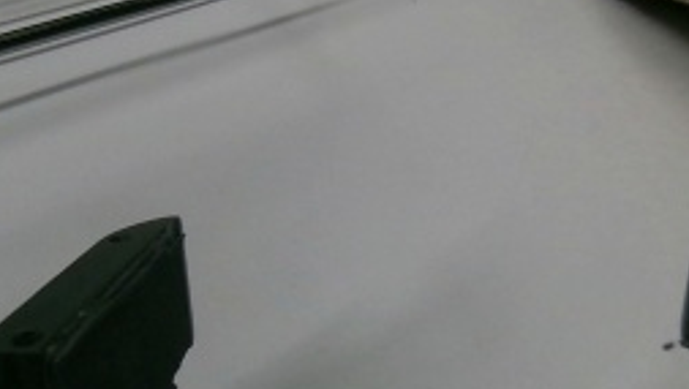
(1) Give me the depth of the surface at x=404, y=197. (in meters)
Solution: 0.171 meters
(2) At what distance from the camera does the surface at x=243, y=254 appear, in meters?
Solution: 0.155 meters
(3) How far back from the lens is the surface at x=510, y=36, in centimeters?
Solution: 22.4 centimeters
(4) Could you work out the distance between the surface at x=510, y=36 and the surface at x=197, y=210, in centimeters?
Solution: 13.7 centimeters
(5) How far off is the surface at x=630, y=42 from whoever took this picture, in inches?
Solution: 9.0 inches
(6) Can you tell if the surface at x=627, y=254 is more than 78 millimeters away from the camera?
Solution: yes
